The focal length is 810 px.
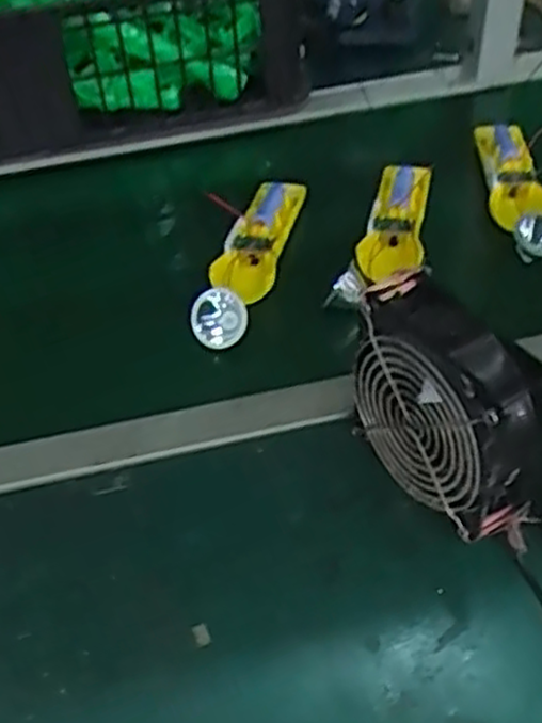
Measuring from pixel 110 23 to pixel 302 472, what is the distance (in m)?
0.51

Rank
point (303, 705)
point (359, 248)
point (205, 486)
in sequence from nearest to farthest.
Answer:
point (303, 705)
point (205, 486)
point (359, 248)

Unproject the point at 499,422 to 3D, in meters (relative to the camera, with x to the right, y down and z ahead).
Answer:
(0.117, 0.032, 0.412)

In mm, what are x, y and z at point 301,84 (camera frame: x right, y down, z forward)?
(33, -290, 916)

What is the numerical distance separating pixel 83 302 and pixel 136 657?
0.47 meters

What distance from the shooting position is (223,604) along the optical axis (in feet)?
1.51

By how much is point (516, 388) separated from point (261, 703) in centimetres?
21.6

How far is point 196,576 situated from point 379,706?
0.440 ft

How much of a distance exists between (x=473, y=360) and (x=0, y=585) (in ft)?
1.02

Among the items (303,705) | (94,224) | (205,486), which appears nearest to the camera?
(303,705)

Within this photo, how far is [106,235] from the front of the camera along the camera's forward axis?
0.84 metres

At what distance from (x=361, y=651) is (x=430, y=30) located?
828 mm

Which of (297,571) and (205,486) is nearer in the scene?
(297,571)

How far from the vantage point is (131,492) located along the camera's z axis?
0.53m

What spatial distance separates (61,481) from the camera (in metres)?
0.54

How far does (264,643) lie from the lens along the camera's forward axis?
442mm

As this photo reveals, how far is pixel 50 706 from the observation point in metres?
0.42

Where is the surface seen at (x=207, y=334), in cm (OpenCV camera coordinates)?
(-4.9, -1.9, 62.8)

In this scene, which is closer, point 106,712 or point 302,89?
point 106,712

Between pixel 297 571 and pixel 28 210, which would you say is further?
pixel 28 210

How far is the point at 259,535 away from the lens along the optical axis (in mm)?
497

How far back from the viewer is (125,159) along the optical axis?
0.91 m

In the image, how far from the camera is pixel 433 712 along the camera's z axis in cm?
40.6
